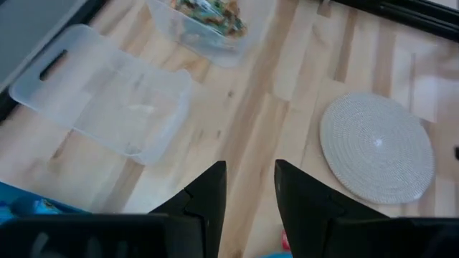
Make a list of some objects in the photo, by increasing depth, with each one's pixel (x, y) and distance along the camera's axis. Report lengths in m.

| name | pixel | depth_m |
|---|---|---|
| blue plastic wrapper | [42, 206] | 0.287 |
| round white woven placemat | [380, 151] | 0.382 |
| clear plastic tray | [82, 82] | 0.382 |
| clear plastic container | [223, 51] | 0.437 |

